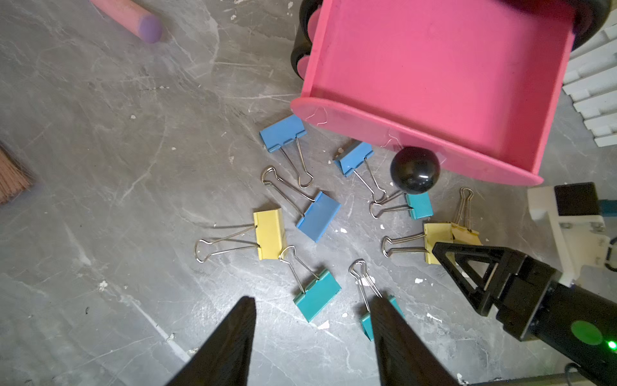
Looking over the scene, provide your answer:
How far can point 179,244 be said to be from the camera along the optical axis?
231 mm

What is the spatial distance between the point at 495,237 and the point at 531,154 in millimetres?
240

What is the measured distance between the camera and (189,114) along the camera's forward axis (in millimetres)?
242

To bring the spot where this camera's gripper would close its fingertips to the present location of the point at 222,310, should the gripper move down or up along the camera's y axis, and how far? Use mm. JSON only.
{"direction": "down", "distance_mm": 76}

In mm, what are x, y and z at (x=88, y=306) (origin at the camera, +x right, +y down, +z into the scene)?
(-217, 109, 210)

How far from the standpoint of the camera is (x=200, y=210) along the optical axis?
0.782 feet

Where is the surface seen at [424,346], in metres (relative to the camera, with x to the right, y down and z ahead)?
(0.036, 0.046, 0.067)

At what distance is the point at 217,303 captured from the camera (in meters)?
0.236

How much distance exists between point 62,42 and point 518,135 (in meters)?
0.426

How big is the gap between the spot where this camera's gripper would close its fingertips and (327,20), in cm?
15.4

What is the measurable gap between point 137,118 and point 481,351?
0.524 metres

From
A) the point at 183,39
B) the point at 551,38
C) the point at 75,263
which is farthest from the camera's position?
the point at 183,39

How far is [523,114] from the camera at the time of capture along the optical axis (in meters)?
0.158

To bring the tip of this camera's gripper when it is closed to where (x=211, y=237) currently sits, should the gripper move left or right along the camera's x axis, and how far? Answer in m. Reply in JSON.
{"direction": "left", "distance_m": 0.109}

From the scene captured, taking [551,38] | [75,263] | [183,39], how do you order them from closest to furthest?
1. [551,38]
2. [75,263]
3. [183,39]

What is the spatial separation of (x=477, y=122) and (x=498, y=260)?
5.42 inches

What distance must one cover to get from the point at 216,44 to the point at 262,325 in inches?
12.22

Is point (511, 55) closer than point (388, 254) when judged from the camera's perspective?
Yes

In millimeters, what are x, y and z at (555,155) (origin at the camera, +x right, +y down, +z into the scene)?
(421, -51, 367)

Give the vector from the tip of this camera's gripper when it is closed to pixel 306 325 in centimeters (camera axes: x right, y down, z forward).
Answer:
(-0.4, 10.2, 16.0)

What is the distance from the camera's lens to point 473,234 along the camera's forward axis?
0.307 meters

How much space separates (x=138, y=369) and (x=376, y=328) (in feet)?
0.865

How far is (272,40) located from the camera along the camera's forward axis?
270mm

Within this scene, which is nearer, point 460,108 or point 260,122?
point 460,108

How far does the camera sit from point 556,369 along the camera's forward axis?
0.336 m

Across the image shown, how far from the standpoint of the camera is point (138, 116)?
0.231 metres
